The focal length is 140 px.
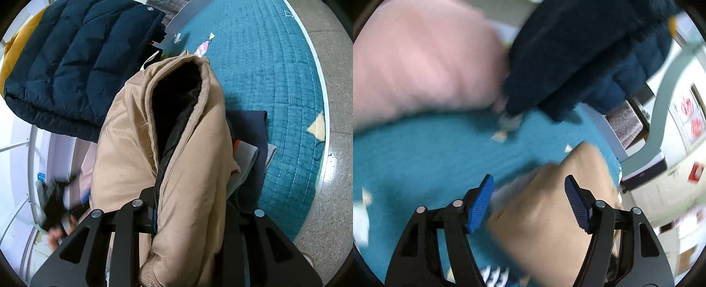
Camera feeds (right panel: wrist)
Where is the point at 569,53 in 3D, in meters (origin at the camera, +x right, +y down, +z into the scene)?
(0.069, -0.159, 0.191)

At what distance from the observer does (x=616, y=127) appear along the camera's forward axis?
2.400 ft

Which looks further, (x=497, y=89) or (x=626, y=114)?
(x=626, y=114)

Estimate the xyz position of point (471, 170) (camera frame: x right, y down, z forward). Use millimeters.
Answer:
(-118, 50, 252)

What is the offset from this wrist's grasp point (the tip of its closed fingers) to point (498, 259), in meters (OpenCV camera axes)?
(-0.056, 0.168, 0.043)

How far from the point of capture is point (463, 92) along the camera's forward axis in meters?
0.238

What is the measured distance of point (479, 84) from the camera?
0.255 metres

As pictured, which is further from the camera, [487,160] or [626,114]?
[626,114]

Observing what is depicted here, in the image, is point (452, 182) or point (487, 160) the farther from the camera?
point (487, 160)

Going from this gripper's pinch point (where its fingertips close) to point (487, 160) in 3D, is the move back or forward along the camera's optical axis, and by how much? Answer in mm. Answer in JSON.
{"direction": "forward", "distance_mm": 152}

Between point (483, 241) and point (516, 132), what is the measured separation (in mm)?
280

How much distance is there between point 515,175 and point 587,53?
0.942 ft

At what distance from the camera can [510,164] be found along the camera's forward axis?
308mm

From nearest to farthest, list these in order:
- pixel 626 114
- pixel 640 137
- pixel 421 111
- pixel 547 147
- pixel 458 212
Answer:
1. pixel 458 212
2. pixel 421 111
3. pixel 547 147
4. pixel 626 114
5. pixel 640 137

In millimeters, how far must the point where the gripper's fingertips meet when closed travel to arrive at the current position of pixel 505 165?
177

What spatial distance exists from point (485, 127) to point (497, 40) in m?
0.220

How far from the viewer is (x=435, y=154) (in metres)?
0.222

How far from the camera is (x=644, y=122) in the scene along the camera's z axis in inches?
47.00

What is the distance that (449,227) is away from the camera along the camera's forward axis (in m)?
0.051

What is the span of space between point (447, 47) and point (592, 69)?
0.273 m

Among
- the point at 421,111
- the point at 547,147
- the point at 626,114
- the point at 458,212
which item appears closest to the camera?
the point at 458,212

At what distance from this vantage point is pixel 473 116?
1.049 ft

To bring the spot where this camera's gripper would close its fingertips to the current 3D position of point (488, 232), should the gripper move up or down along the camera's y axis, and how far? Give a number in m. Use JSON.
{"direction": "down", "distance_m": 0.117}

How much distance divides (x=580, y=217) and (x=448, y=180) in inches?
9.14

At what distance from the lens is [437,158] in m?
0.221

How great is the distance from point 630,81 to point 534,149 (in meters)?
0.462

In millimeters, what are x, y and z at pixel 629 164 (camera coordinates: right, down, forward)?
(566, 112, 622)
